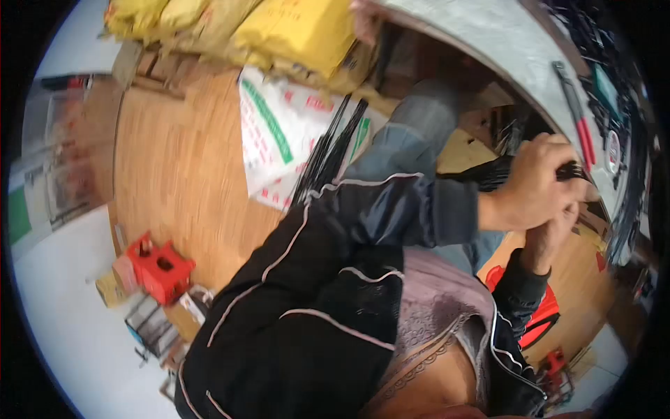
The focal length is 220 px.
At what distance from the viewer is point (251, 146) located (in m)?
1.025

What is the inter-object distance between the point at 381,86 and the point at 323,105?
288 millimetres

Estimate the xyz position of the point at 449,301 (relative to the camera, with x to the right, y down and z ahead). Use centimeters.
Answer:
(11.6, 9.8, 18.6)

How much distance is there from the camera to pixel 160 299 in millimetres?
1146

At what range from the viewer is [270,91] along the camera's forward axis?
2.992 ft

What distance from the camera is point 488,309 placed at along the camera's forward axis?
0.616 ft

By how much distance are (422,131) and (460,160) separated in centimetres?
71.2

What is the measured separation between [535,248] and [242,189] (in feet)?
4.153

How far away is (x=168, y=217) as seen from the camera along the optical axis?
4.479 feet

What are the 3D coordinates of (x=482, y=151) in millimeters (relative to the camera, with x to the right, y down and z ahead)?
(742, -292, 903)

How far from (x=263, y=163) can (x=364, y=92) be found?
614mm

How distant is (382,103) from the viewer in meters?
0.885

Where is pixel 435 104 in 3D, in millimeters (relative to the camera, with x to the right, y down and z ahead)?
(189, -200, 352)

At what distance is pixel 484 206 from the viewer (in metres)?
0.167

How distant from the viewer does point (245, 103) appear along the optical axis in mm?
961

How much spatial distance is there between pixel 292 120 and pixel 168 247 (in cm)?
154.8

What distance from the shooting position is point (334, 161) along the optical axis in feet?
3.231
